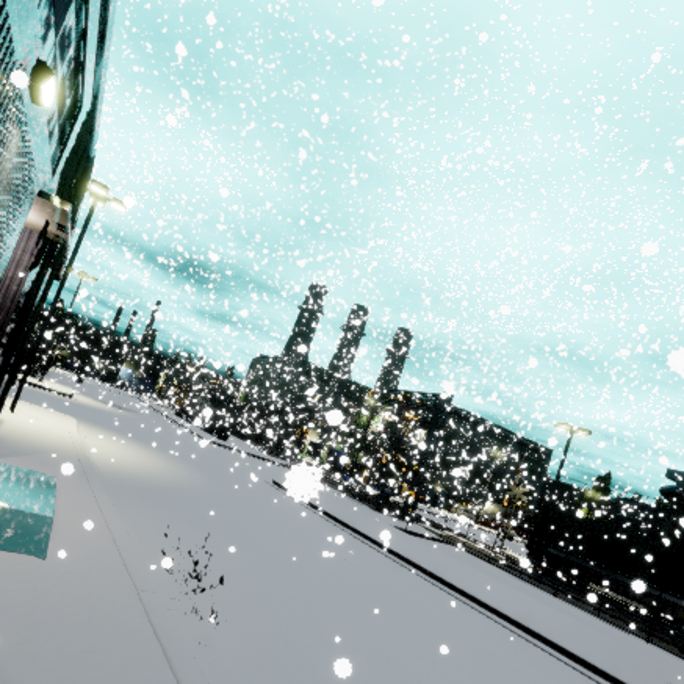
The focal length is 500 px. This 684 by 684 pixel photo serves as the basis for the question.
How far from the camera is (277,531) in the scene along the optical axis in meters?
15.7

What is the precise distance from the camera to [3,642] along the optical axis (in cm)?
434

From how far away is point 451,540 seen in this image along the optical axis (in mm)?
29973

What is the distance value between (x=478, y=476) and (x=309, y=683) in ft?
247

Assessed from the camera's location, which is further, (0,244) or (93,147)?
(93,147)

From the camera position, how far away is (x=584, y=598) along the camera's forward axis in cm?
2521

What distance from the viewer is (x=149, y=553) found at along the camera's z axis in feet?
30.1

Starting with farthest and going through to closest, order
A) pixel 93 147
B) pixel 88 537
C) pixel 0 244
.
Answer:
pixel 93 147 > pixel 88 537 > pixel 0 244

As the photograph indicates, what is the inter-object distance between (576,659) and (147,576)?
11.4 meters

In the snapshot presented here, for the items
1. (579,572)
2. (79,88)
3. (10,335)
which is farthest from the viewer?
(579,572)

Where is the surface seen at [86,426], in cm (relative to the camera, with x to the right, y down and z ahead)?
(-1334, 451, 2470)

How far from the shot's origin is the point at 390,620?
416 inches

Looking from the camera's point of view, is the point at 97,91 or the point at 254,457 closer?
the point at 97,91

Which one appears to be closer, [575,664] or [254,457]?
[575,664]

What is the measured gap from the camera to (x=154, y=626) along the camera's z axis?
225 inches

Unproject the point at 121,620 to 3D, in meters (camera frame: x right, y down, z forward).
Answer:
(-2.73, 3.45, 5.62)

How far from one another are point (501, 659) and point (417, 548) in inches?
435

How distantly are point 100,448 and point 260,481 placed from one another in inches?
426

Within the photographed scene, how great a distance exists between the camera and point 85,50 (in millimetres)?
7711

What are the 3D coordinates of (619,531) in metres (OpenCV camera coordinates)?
(14.80, 10.42, 27.36)

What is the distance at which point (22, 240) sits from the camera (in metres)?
10.3

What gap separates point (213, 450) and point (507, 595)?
1009 inches

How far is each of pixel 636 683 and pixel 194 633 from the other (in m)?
11.4
